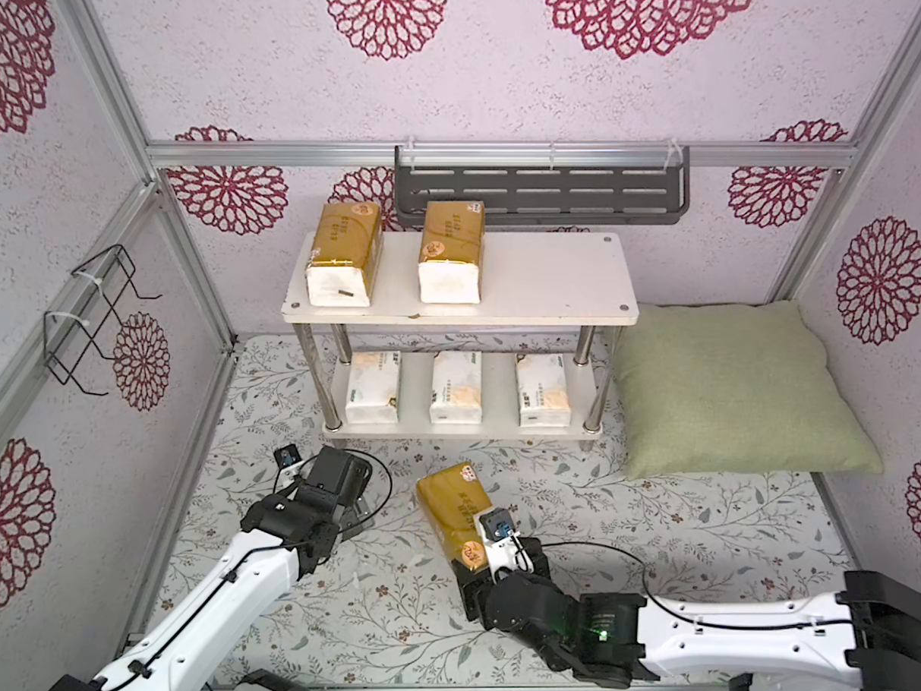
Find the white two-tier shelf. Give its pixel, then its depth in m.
(519, 363), 1.039 m
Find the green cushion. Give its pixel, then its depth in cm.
(749, 388), 97.4 cm
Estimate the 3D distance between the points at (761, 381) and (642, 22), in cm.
60.0
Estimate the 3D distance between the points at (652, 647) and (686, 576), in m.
0.423
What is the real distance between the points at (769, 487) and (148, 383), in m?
1.113
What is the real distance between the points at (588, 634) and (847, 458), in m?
0.624
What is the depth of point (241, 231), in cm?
108.2
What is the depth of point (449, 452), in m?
1.042
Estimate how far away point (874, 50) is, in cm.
85.7
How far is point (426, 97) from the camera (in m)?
0.900
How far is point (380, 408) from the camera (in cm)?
97.6
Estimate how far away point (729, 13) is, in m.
0.816
